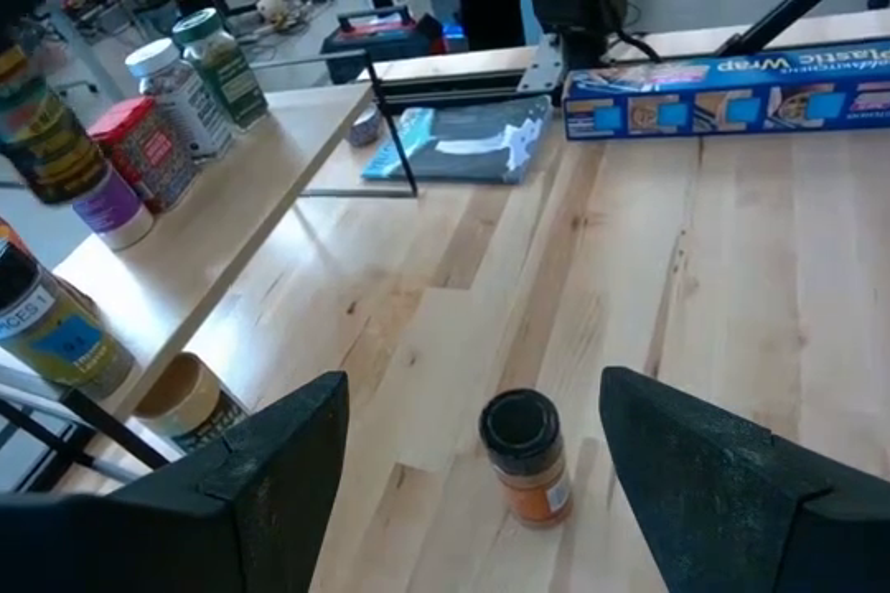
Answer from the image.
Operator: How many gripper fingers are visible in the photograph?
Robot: Two gripper fingers are visible.
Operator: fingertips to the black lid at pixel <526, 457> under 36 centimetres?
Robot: yes
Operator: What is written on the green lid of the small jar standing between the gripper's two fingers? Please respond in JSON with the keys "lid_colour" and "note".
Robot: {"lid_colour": "black", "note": "The lid of the jar between the gripper's fingers is black rather than green, and no writing can be made out on it."}
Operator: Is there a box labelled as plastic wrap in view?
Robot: Yes, there is.
